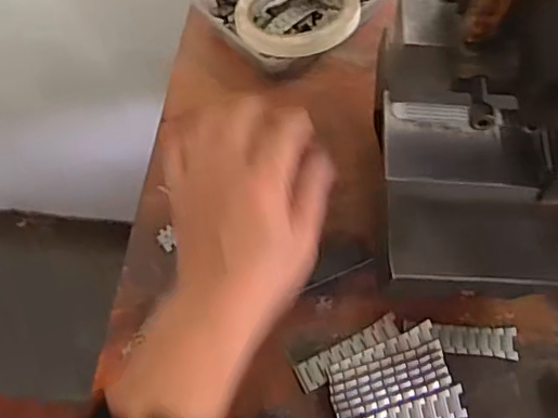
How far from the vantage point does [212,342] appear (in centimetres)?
32.1

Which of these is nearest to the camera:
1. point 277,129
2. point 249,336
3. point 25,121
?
point 249,336

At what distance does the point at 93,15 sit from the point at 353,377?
1.701ft

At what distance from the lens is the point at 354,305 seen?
1.444 ft

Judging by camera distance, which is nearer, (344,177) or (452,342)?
(452,342)

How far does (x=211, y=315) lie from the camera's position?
1.057ft

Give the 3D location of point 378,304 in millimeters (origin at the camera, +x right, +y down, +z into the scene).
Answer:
(71, 68, 439)

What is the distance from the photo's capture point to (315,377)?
1.369 feet

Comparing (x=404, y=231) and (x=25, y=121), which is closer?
(x=404, y=231)

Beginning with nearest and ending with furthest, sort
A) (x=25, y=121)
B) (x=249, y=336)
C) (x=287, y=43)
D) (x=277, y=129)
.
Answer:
(x=249, y=336) < (x=277, y=129) < (x=287, y=43) < (x=25, y=121)

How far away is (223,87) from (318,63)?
86 millimetres

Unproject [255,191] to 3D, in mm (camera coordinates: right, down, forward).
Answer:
(-12, -9, 323)

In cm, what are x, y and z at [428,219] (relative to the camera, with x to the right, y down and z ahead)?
(9.2, 0.6, 37.8)

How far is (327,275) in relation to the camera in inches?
17.75

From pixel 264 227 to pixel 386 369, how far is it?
154 mm

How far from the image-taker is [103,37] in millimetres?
742

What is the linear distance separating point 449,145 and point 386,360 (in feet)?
0.49

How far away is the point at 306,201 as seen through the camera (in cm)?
35.2

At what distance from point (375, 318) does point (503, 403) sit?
10.2 cm

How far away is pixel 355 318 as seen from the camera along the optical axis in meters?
0.44

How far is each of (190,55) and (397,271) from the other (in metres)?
0.30

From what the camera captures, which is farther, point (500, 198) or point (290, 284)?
point (500, 198)

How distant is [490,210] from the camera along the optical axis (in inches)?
15.09
